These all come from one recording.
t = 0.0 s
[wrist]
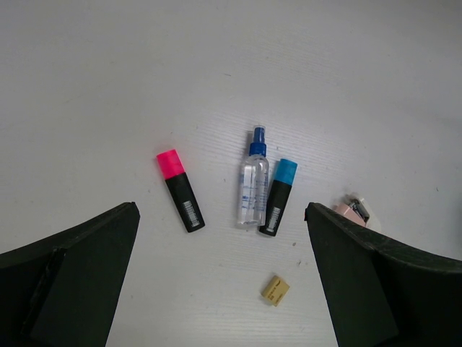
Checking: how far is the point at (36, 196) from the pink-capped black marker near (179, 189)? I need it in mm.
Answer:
The segment joining the point at (36, 196) and the pink-capped black marker near (179, 189) has a length of 164 millimetres.
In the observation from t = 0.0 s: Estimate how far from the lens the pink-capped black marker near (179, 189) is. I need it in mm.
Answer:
The distance between the lens and the pink-capped black marker near (179, 189) is 349 millimetres.
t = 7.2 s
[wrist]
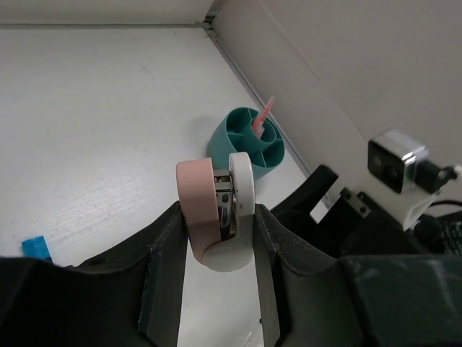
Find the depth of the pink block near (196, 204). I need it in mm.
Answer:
The camera sees the pink block near (196, 204) at a depth of 120 millimetres.
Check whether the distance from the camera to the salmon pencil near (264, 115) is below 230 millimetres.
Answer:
No
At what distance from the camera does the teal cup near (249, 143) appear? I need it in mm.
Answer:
Looking through the camera, the teal cup near (249, 143) is about 572 millimetres away.
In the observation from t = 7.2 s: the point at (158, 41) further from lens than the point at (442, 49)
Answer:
Yes
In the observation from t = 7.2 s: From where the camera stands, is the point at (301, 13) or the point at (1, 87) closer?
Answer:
Measured from the camera, the closer of the point at (301, 13) and the point at (1, 87) is the point at (1, 87).
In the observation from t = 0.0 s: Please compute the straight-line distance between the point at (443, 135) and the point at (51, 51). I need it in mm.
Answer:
Measured in 3D, the distance from the point at (443, 135) to the point at (51, 51) is 599 millimetres.
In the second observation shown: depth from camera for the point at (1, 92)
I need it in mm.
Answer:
The camera sees the point at (1, 92) at a depth of 451 millimetres.
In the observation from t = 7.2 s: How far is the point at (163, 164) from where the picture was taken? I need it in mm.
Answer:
The distance between the lens and the point at (163, 164) is 552 millimetres.
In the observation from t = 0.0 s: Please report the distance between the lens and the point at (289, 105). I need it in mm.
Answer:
The point at (289, 105) lies at roughly 411 millimetres from the camera.
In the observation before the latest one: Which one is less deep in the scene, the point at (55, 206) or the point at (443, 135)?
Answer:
The point at (55, 206) and the point at (443, 135) differ in depth, and the closer of them is the point at (55, 206).
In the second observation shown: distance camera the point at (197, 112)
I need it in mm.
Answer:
By my estimate, the point at (197, 112) is 659 millimetres from the camera.
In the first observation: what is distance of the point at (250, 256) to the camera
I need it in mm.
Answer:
From the lens, the point at (250, 256) is about 376 millimetres away.
